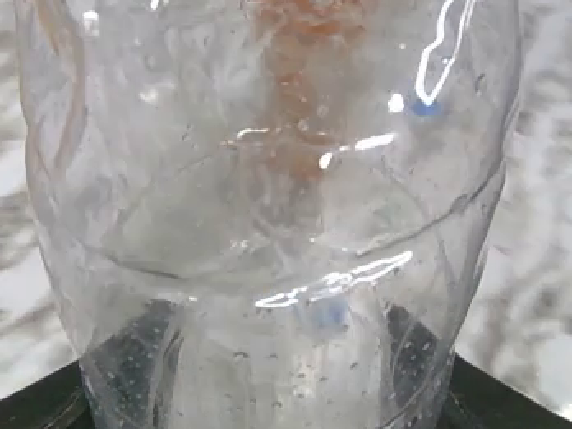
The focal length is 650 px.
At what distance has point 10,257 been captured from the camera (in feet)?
1.51

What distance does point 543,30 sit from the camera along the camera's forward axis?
59.5 centimetres

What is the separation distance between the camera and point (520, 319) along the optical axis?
44.3 cm

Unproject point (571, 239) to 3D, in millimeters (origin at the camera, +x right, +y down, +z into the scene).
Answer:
(216, 19, 479)

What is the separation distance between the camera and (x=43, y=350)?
16.72 inches

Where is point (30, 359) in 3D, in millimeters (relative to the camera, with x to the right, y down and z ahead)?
(-167, 95, 422)

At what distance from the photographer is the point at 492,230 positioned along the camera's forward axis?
48.1cm

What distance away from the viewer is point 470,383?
9.6 centimetres

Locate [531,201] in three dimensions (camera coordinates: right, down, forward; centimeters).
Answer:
(19.2, -1.0, 49.5)

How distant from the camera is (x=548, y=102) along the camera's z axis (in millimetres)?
549

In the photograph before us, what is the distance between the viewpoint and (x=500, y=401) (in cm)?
8.8

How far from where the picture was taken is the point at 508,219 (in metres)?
0.49
